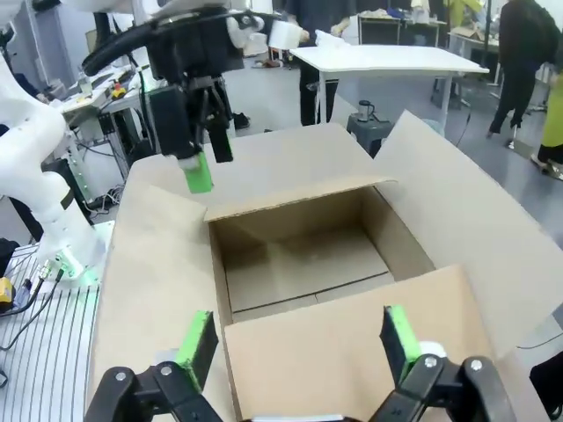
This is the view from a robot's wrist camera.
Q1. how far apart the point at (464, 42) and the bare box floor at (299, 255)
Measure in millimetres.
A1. Around 3684 millimetres

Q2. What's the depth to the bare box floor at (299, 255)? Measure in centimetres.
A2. Around 50.7 centimetres

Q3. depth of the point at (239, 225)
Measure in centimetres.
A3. Around 48.4 centimetres

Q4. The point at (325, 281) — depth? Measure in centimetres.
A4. Around 46.5 centimetres

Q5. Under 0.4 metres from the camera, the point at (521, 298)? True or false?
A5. True

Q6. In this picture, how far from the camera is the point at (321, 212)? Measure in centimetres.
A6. Around 51.0 centimetres

